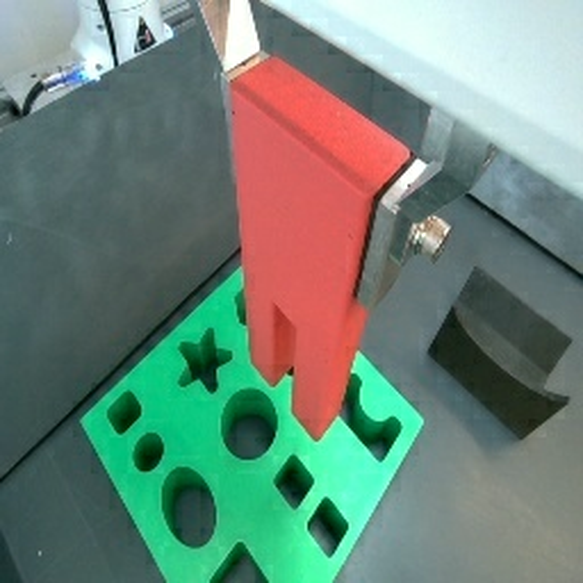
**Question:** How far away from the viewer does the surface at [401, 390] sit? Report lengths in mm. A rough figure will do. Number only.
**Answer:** 405

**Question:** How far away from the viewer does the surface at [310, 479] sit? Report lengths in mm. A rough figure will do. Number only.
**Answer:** 318

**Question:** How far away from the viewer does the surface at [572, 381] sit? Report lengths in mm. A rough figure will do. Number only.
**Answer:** 418

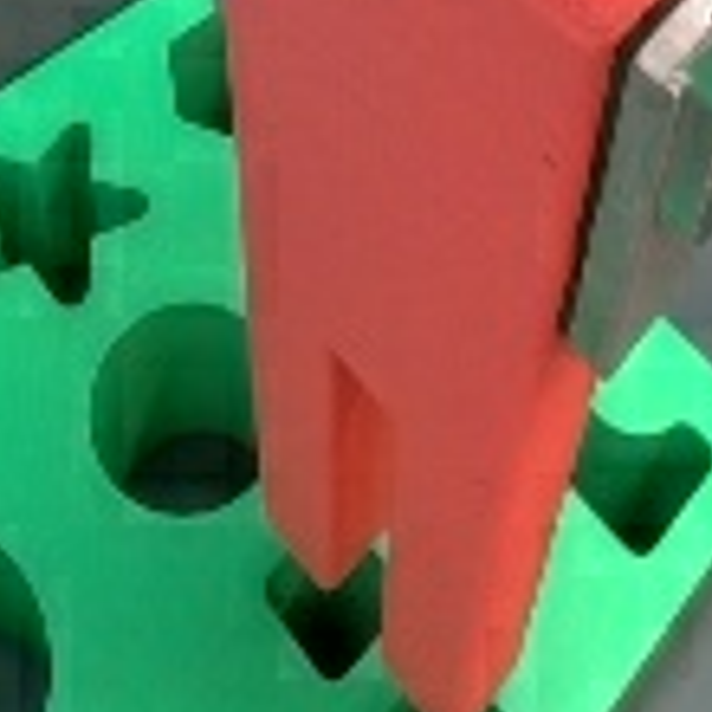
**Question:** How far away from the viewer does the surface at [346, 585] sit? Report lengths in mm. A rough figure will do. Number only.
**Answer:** 278

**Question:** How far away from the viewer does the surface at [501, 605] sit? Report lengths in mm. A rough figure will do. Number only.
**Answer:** 183

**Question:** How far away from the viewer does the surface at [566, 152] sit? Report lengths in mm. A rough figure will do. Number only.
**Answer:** 111

